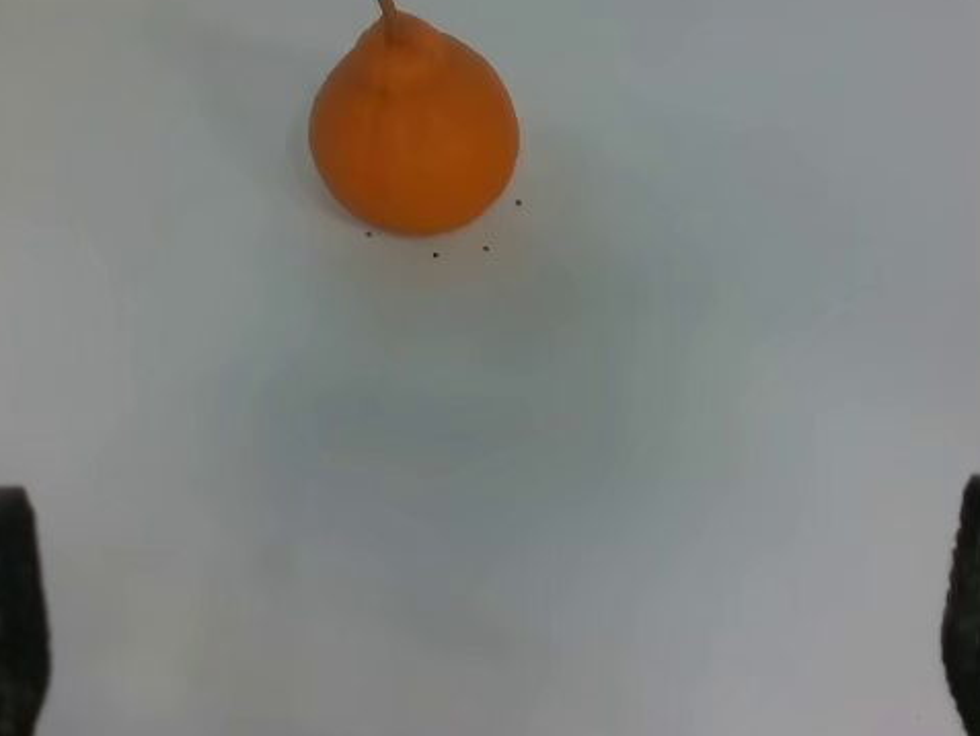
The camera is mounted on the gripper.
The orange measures 8.0 centimeters across.
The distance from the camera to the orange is 45.6 centimeters.
